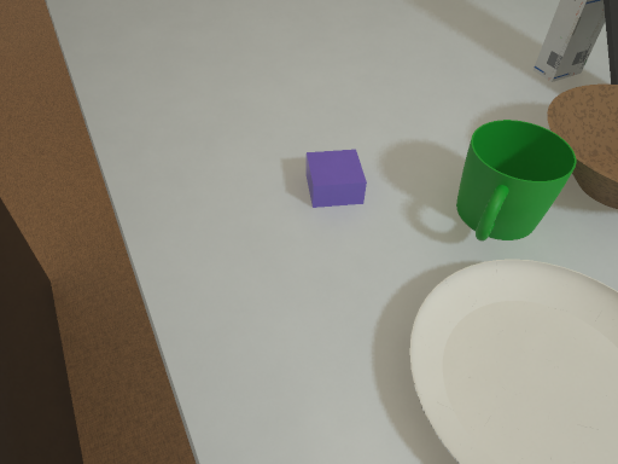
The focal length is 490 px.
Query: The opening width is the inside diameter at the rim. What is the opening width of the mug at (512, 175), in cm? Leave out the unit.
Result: 7.8
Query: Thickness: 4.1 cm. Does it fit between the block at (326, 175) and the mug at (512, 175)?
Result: yes
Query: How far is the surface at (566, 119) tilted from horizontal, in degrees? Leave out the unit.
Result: 51
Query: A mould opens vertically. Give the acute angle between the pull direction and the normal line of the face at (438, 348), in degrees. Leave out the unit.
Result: 23
